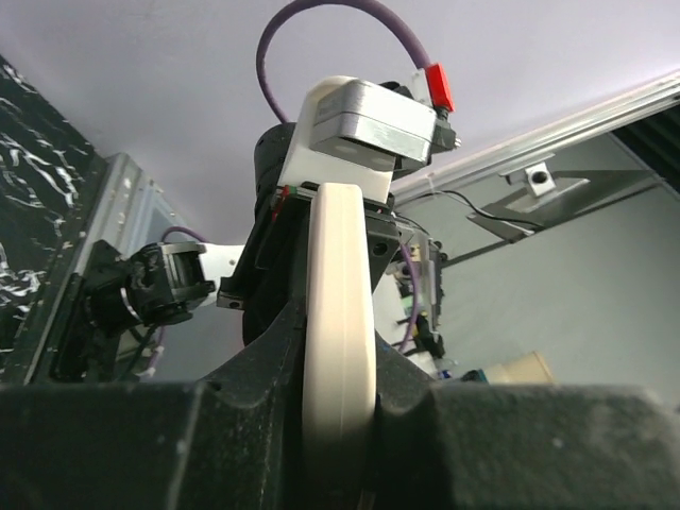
Guess how far point (106, 105) is from the lens. Roughly is fine.
Answer:
59 cm.
So how far away from us is point (231, 20) in this picture? Roughly is fine.
Answer:
53 cm.
Taking depth into account, what's the distance between point (475, 258) and point (573, 70)? Roughly is fine.
Answer:
247 cm.
Point (573, 70) is how far from the camera? Roughly is fine.
Answer:
65 cm.
What's the distance to point (88, 296) from the camera position? Roughly is fine.
Answer:
48 cm.
please estimate depth for point (189, 31)
Roughly is fine.
Answer:
53 cm.
